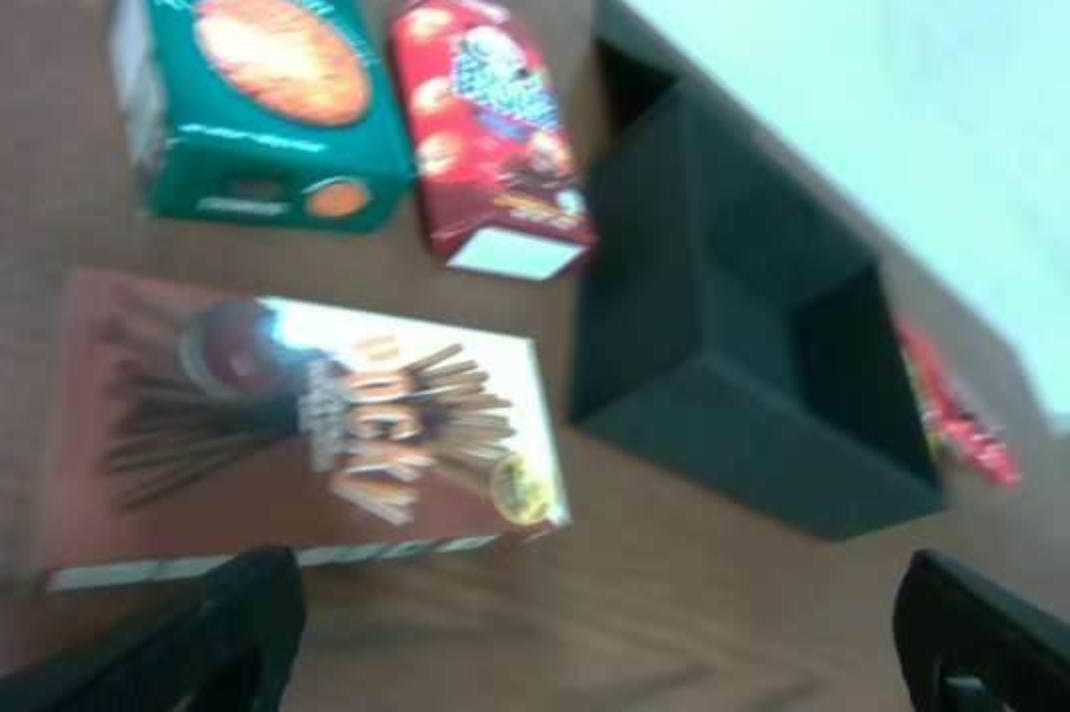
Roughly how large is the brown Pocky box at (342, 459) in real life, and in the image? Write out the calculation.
True size ~ 14.8 cm
Endpoints: (55, 426), (560, 484)
Size in the image = sqrt((560 - 55)**2 + (484 - 426)**2) = 508 px
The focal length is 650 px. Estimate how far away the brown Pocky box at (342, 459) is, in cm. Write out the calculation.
Distance = focal length * true size / size in the image = 650 * 14.8 / 508 = 18.9 cm
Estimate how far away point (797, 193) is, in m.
0.399
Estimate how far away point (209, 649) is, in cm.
7.4
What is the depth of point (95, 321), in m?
0.164
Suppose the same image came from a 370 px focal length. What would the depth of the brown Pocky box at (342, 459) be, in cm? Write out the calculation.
Distance = focal length * true size / size in the image = 370 * 14.8 / 508 = 10.8 cm
